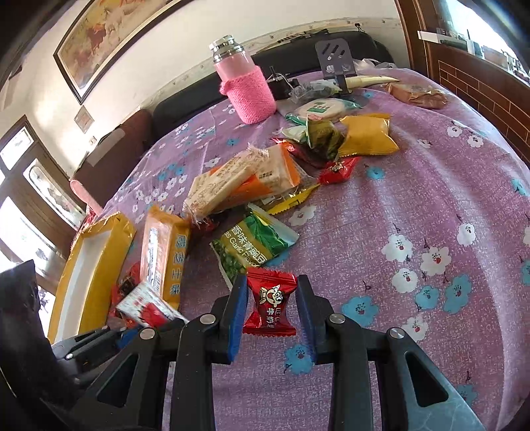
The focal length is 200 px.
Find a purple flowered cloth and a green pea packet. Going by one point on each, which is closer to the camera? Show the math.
Purple flowered cloth: pixel (420, 244), depth ≈ 11.9 cm
Green pea packet: pixel (258, 238), depth ≈ 16.2 cm
Compare the depths: 11.9 < 16.2
Closer: purple flowered cloth
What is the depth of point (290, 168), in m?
0.171
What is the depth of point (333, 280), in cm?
13.4
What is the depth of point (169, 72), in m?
1.178
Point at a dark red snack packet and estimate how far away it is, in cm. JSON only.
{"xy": [271, 287], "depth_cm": 10.5}
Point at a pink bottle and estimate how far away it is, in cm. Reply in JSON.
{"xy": [243, 84], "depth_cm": 28.5}
